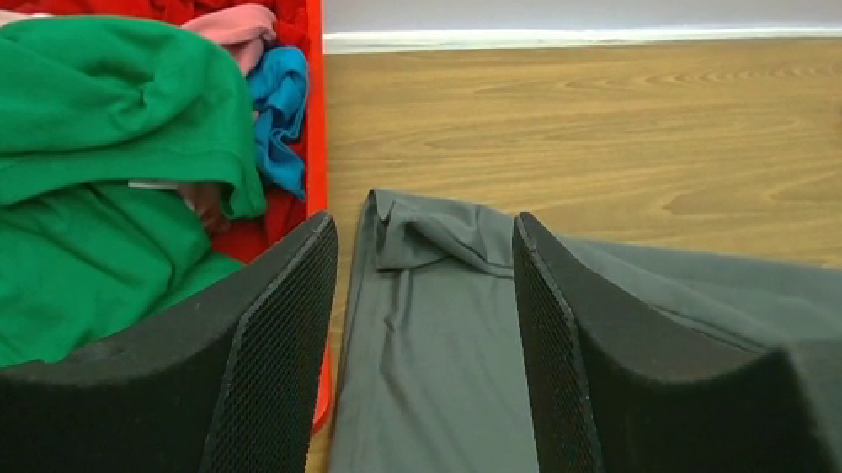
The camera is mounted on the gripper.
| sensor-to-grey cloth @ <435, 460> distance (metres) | 0.410 |
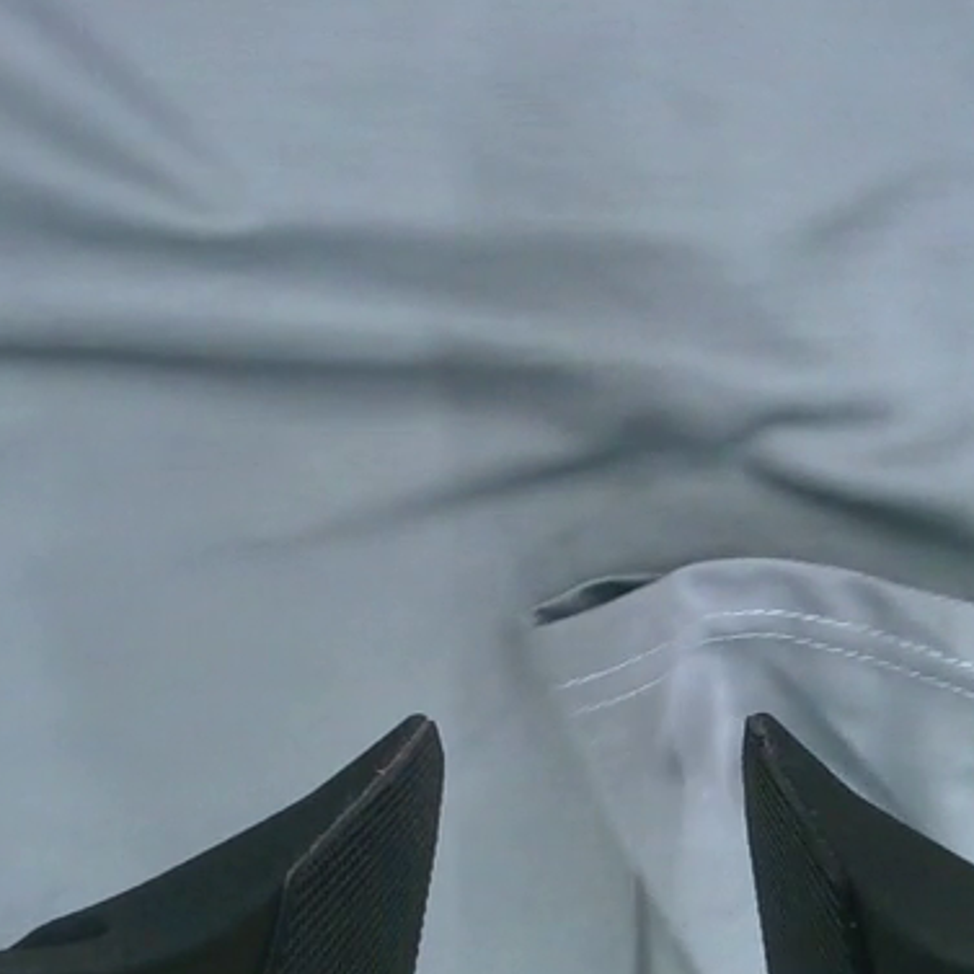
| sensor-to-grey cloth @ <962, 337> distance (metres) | 0.207 |
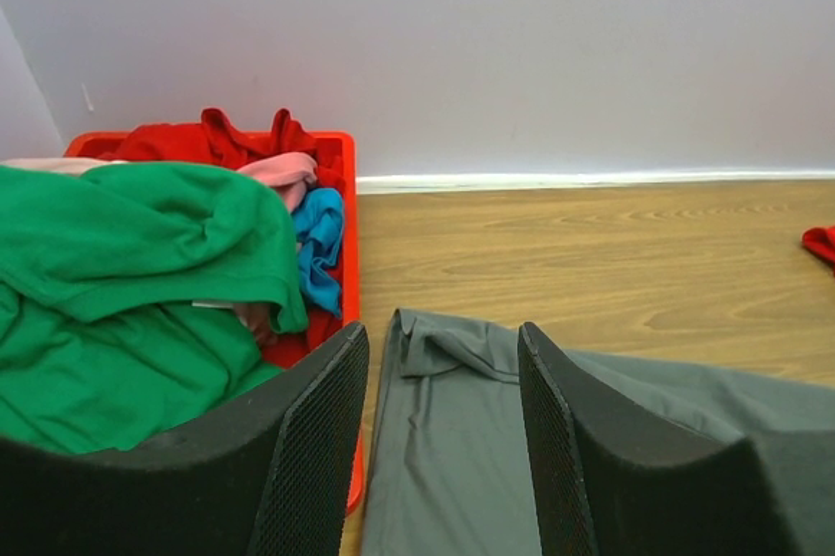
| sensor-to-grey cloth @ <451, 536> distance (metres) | 0.414 |
